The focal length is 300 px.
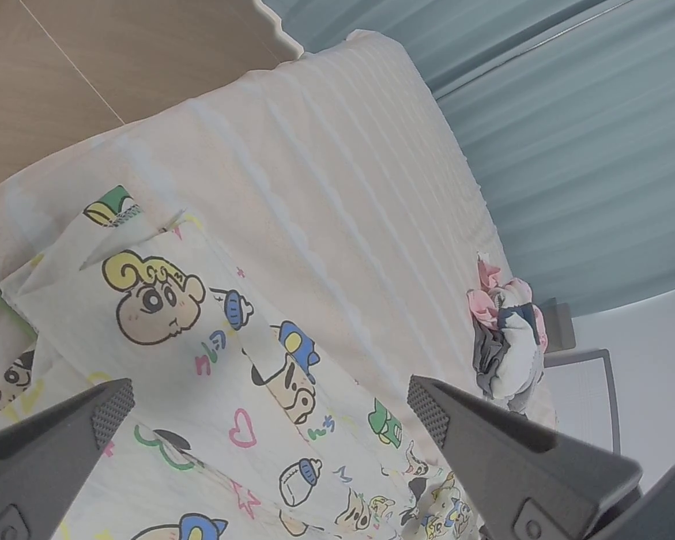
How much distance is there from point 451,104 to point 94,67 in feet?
4.380

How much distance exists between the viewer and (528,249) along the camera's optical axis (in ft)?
5.316

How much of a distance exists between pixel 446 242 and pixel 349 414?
422 millimetres

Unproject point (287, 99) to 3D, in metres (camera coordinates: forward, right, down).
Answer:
(0.286, -0.047, -0.181)

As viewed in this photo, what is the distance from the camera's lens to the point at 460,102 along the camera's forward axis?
3.884 feet

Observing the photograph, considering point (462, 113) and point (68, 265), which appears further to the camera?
point (462, 113)

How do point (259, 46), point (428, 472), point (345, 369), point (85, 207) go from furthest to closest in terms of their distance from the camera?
1. point (259, 46)
2. point (428, 472)
3. point (345, 369)
4. point (85, 207)

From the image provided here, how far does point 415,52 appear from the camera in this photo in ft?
3.579

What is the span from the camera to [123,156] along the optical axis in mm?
142

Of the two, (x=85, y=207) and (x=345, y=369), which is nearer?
(x=85, y=207)

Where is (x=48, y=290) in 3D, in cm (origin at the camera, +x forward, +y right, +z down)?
(8.8, -11.7, 1.2)

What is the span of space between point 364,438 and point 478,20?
1.418m

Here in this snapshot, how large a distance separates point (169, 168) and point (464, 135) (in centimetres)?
143.5

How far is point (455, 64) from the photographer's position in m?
1.079

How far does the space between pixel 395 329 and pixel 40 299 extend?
31.0 cm

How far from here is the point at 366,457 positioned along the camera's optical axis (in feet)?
0.690

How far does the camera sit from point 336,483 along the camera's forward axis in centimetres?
18.4

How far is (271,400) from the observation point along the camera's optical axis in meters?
0.159

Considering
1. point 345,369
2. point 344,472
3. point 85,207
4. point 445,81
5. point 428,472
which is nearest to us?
point 85,207

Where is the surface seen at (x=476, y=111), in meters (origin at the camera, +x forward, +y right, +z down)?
(1.190, 0.641, -0.670)

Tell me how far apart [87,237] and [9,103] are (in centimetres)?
61.9

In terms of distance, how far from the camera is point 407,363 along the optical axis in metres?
0.336

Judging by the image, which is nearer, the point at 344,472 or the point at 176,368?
the point at 176,368
